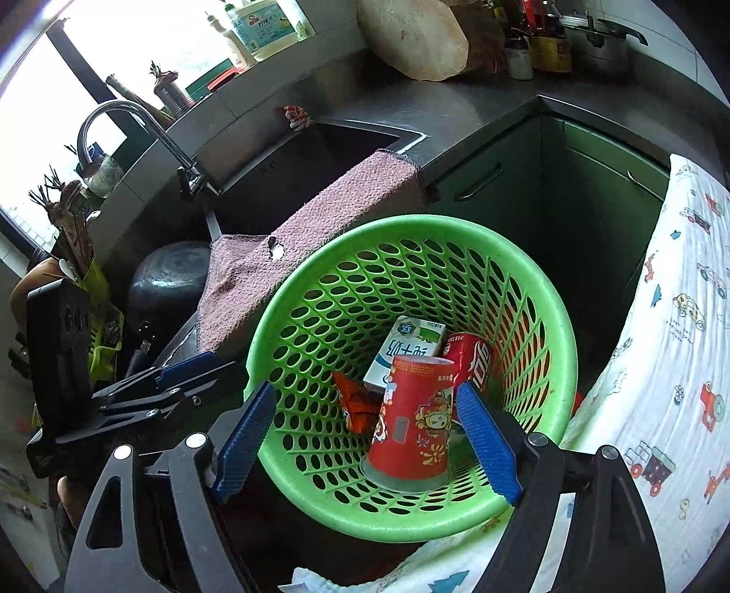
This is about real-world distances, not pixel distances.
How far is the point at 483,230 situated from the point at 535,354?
11.2 centimetres

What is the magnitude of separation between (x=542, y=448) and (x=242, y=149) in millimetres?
797

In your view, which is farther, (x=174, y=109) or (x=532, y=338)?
(x=174, y=109)

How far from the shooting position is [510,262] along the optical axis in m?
0.20

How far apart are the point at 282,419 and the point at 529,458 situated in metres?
0.22

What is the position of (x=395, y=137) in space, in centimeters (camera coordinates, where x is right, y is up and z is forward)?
(5.3, 28.6, 40.0)

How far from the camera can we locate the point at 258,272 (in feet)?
1.13

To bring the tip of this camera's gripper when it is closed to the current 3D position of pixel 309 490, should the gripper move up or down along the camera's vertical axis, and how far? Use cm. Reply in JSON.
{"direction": "down", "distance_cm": 9.6}

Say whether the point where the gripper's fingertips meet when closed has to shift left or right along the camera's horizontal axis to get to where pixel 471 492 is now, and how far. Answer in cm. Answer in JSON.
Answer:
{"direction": "right", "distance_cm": 7.2}

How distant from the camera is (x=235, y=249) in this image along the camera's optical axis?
0.42 meters

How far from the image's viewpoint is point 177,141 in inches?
19.33

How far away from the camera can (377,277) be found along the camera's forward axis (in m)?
0.31

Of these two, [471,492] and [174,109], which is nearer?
[471,492]

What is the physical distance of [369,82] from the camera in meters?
0.63

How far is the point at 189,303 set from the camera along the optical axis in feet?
1.40

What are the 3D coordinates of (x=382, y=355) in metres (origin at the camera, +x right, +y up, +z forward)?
(0.021, -0.052, 0.328)

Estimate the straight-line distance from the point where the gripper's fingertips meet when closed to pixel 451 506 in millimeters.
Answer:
107

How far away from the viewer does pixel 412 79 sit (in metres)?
0.55

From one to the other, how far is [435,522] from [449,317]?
0.26 m

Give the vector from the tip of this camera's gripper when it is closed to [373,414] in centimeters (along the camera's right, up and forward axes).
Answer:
(1.0, -8.7, 18.9)

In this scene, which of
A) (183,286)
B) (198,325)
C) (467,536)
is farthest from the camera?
(183,286)

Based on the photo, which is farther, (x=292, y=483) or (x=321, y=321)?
(x=321, y=321)

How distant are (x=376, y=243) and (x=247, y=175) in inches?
19.50

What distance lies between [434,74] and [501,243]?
1.915ft

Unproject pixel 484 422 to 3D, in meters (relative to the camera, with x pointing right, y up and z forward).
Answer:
(0.044, -0.041, 0.090)

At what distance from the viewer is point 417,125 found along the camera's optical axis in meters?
0.40

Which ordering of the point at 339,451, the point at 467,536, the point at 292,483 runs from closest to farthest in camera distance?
the point at 467,536, the point at 292,483, the point at 339,451
